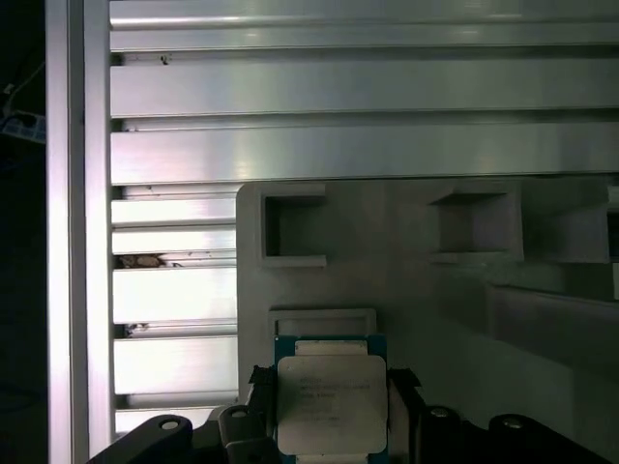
the grey moulded tray at (415,301) vs the cpu at (331,404) nearer camera - the cpu
pixel (556,37) z-depth - 0.23 m
pixel (67,434) distance from viewpoint - 0.21 m
pixel (284,420) distance from viewpoint - 0.14 m
depth at pixel (21,101) - 1.02 m
